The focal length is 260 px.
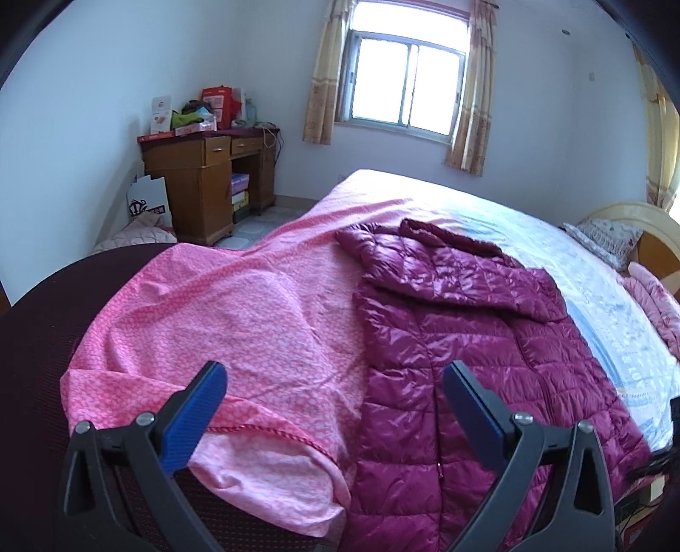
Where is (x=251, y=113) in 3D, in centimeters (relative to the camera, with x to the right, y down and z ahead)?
(-71.0, -156.4, 185.0)

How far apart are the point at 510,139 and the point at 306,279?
2.472 meters

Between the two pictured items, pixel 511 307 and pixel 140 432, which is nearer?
pixel 140 432

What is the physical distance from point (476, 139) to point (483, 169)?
302 mm

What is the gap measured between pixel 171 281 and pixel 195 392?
26.4cm

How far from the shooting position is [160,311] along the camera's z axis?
0.792ft

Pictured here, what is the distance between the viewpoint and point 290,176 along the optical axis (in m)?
2.231

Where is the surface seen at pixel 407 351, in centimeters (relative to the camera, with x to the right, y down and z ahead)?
(7.3, 5.9, 23.9)

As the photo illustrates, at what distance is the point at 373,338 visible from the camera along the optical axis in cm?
24.4

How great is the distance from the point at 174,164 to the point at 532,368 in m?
1.735

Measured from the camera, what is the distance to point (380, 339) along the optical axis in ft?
0.789

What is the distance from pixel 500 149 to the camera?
1.710m

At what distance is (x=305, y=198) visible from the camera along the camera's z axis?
2328 mm

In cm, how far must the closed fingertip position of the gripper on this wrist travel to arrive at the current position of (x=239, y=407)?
8.3

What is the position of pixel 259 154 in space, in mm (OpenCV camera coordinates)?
(-579, -1078, 1821)

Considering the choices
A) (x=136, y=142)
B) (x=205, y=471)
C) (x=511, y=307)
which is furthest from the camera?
(x=136, y=142)

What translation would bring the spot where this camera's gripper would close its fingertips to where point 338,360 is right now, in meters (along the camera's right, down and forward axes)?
(0.006, 0.033, 0.114)

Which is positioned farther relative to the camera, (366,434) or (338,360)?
(338,360)

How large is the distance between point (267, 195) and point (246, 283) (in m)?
2.086

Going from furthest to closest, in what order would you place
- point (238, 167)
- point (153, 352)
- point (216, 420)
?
1. point (238, 167)
2. point (153, 352)
3. point (216, 420)

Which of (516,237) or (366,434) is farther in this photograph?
(516,237)

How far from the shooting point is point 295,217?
216.6cm

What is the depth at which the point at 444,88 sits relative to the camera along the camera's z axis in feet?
5.337

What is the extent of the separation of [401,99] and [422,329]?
92.22 inches

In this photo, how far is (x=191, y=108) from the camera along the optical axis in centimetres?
136.0

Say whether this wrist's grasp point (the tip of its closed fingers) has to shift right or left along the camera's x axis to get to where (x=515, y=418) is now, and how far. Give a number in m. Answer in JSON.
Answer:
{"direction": "right", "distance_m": 0.058}

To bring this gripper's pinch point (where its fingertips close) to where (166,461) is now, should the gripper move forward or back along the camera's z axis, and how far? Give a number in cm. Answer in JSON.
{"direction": "back", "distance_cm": 7.7}
